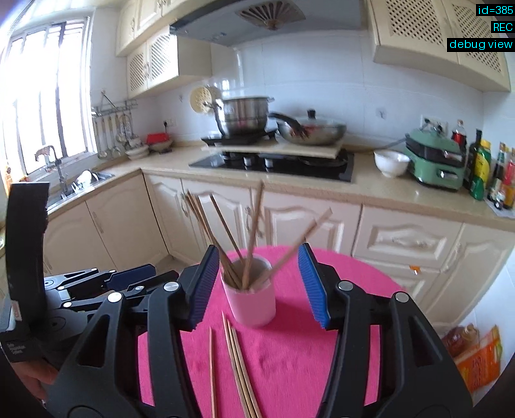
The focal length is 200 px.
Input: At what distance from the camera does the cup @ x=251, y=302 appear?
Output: 26.0 cm
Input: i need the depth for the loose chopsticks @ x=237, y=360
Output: 23.0 cm
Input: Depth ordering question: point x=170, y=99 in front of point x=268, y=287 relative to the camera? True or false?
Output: false
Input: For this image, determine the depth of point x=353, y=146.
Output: 100.2 cm
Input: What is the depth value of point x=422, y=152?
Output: 52.9 cm
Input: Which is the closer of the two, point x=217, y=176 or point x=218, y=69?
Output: point x=217, y=176
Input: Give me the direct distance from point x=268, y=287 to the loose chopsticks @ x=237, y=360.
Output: 13.7 cm
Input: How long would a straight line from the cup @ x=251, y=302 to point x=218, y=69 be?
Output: 143.6 cm
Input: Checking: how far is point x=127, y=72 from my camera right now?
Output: 120.5 cm
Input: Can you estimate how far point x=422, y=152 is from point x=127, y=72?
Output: 210.9 cm
